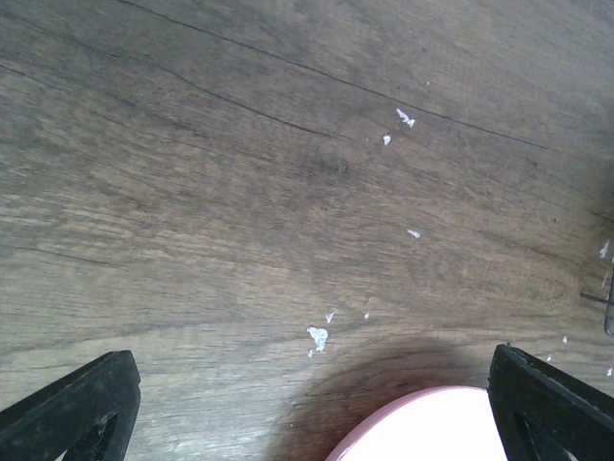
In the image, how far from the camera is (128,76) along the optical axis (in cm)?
16.8

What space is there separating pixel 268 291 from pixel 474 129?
175 millimetres

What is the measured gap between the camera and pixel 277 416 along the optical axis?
0.205 meters

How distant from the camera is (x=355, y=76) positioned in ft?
0.705

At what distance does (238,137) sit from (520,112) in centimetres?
20.9

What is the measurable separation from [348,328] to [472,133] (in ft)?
0.504

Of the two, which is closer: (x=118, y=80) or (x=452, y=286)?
(x=118, y=80)

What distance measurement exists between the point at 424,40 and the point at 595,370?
0.313 m

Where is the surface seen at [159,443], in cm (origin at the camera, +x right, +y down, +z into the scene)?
(-7.1, 10.2, 18.0)

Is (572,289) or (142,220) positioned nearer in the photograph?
(142,220)

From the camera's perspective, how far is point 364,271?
0.223 m

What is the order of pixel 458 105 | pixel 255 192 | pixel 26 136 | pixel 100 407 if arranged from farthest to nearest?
pixel 458 105, pixel 255 192, pixel 26 136, pixel 100 407

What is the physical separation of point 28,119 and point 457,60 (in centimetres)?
23.9

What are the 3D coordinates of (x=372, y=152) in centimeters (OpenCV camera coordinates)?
(3.8, -4.5, 22.2)

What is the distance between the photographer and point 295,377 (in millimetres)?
208

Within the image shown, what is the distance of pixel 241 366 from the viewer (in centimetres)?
19.5

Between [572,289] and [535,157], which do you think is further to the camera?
[572,289]

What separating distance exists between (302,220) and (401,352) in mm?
107

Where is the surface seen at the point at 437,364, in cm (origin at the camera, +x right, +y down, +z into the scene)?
(8.7, 8.9, 24.9)

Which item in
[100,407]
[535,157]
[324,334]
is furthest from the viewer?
[535,157]

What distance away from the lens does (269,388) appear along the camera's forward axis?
7.95 inches

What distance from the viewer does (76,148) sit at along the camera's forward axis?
0.161 meters

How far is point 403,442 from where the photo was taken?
241 mm
